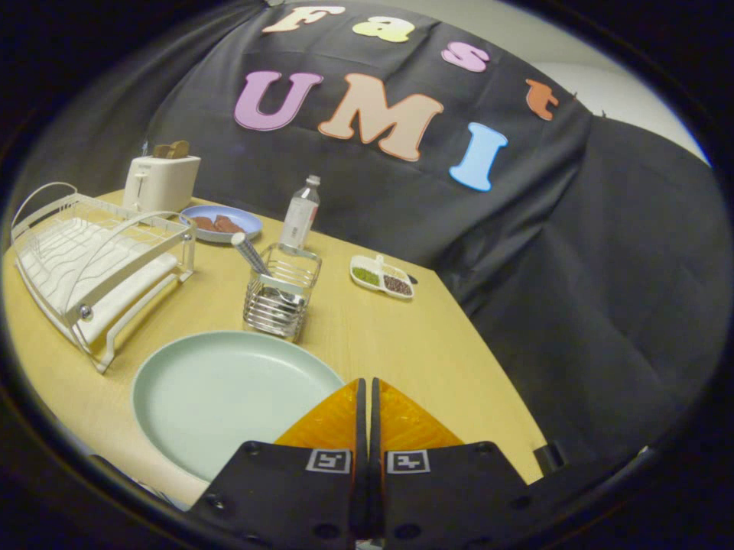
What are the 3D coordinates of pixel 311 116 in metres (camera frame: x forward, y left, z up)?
(0.645, 0.184, 0.594)

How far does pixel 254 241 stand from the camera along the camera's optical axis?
0.571 meters

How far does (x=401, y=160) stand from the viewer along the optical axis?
0.733m

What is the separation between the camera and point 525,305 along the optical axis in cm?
82.4

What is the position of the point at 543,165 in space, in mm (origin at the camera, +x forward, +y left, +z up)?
(703, -676, 502)

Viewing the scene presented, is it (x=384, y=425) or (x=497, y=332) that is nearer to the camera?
(x=384, y=425)

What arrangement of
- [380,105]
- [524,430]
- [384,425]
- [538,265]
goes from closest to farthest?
[384,425] < [524,430] < [380,105] < [538,265]

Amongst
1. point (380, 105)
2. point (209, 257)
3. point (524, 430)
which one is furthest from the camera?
point (380, 105)

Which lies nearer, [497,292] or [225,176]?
[225,176]

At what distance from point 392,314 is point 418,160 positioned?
0.585 metres

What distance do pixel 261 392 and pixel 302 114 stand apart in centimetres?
86.0

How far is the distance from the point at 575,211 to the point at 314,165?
3.261 feet

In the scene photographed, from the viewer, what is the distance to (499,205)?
0.791 meters

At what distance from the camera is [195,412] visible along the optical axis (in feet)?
0.525

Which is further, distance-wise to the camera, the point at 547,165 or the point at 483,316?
the point at 483,316

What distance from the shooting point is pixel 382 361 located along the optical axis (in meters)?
0.372

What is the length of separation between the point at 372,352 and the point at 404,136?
740mm

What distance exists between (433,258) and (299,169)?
58.6 centimetres

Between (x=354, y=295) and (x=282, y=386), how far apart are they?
0.309 m

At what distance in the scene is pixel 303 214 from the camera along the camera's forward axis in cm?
51.5

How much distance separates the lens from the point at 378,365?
0.362m

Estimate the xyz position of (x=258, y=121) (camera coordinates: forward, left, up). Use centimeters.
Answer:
(63.3, 37.1, 59.8)

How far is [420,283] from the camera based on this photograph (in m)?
0.714
